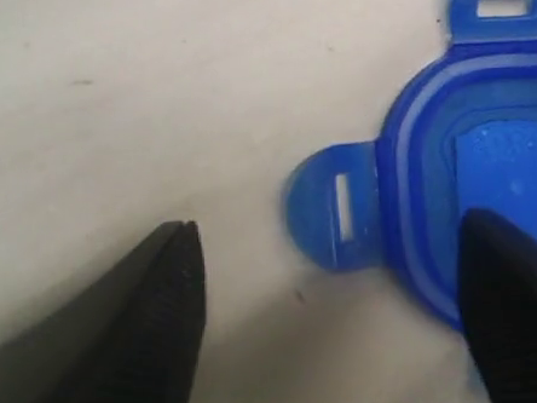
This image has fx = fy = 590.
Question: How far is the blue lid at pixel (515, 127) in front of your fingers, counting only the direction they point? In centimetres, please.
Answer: Depth-wise, along the approach, the blue lid at pixel (515, 127) lies in front of the fingers by 6.0 centimetres.

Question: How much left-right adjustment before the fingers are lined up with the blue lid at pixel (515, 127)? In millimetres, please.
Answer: In the left-right direction, the blue lid at pixel (515, 127) is displaced from the claw by 53 millimetres to the right.

